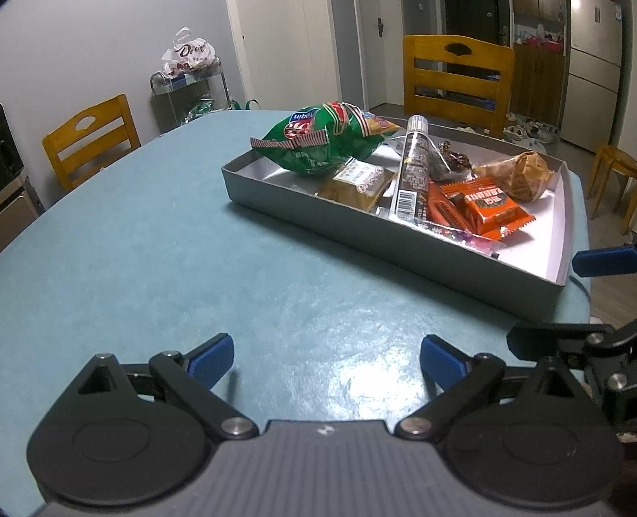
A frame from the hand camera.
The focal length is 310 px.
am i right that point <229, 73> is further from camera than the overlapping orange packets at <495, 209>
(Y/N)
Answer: Y
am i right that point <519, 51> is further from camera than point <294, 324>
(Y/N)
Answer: Y
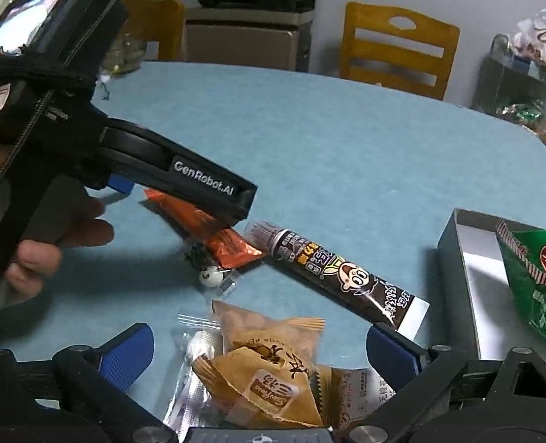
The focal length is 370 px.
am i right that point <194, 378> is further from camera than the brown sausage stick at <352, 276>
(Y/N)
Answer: N
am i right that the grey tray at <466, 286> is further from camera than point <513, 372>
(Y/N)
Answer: Y
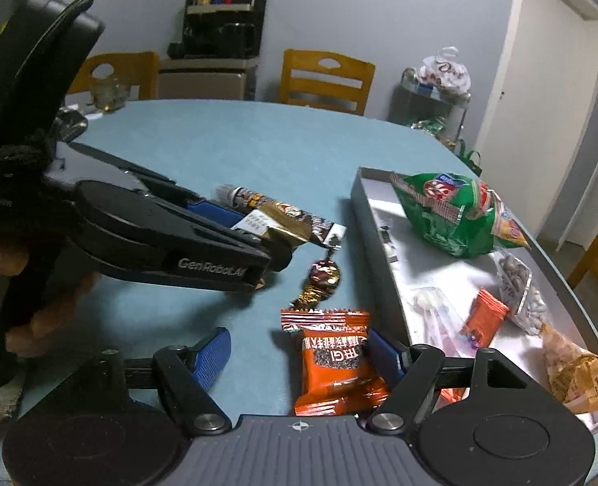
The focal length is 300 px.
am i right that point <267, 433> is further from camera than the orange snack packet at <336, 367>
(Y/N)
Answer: N
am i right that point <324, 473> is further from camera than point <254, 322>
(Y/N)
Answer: N
